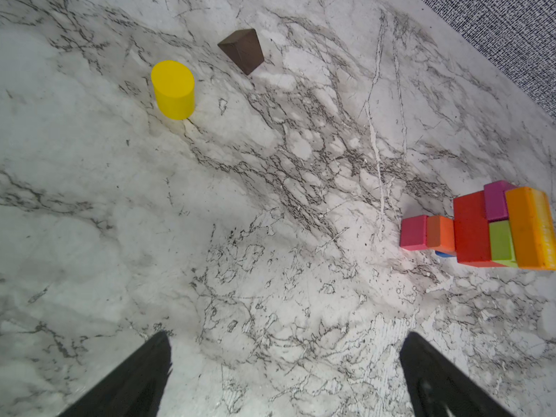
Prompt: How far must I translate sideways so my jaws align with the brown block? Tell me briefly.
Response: Roughly 3.7 centimetres left for the brown block.

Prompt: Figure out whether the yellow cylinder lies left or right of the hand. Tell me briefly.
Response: My answer: left.

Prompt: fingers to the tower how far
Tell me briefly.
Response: I'd put it at 20.6 centimetres.

